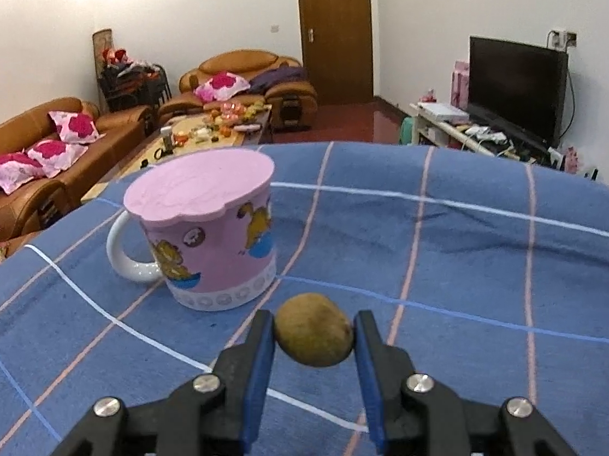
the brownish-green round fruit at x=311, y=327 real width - 2.4 centimeters
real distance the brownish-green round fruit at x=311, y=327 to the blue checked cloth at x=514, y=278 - 18.1 centimeters
